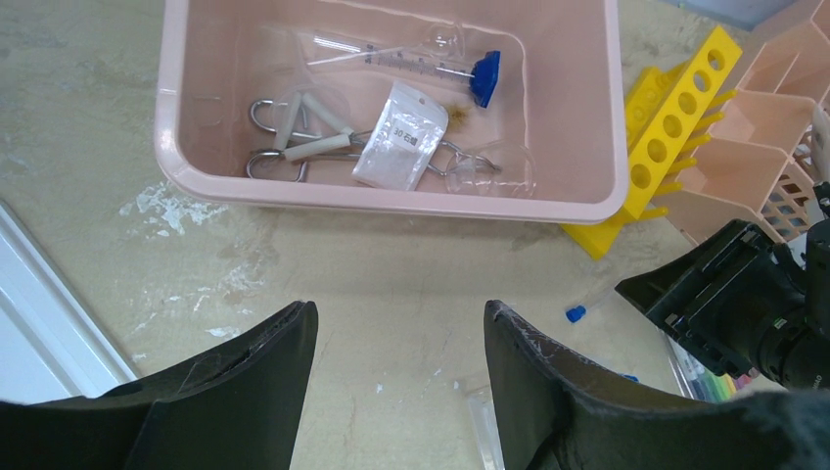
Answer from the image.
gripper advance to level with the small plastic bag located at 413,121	9.5 inches
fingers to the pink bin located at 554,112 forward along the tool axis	9.3 inches
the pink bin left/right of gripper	Right
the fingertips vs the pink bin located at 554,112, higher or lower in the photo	Lower
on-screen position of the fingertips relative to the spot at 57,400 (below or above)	Above
